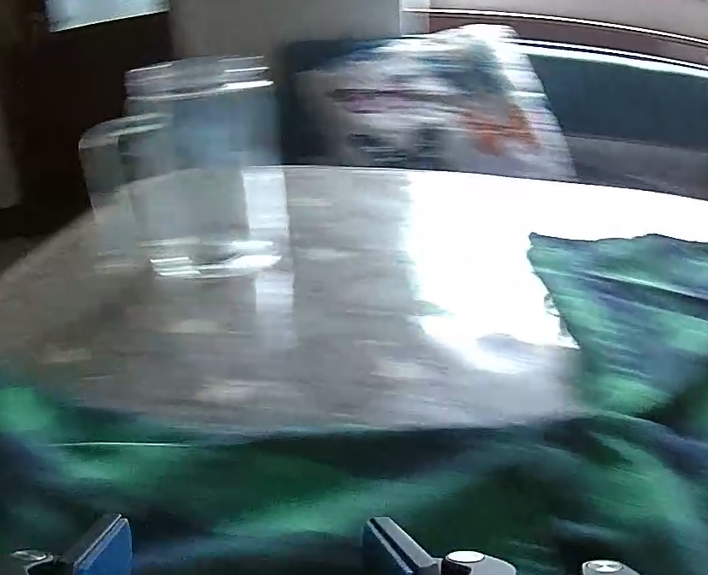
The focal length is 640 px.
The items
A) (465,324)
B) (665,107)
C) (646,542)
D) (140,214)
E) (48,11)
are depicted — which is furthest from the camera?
(48,11)

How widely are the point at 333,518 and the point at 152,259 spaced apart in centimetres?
28.9

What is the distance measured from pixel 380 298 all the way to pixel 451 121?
129.6cm

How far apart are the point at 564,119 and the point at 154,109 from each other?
166.3 centimetres

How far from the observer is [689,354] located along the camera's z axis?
1.022 feet

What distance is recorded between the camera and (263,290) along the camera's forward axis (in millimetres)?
402

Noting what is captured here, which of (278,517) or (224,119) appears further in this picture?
(224,119)

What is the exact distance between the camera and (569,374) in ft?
1.034

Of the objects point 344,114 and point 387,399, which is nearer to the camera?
point 387,399

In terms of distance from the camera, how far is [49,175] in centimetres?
249.9

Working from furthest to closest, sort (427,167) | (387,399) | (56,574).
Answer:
(427,167) > (387,399) > (56,574)

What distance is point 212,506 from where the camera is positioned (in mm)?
218

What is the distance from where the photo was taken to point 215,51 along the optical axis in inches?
80.36

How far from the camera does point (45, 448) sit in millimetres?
247

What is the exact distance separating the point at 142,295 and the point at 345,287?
13.3cm

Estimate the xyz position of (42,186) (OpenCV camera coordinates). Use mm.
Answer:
(-1316, -472, 2477)

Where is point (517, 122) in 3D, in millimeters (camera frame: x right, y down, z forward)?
(441, -440, 1610)

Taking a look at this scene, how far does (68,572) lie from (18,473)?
0.166 metres

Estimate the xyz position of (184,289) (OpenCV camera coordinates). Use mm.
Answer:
(-110, 0, 405)

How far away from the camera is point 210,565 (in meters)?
0.188

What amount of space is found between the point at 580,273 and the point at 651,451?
0.625ft

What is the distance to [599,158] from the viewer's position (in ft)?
5.940

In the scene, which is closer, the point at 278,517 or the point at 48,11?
the point at 278,517
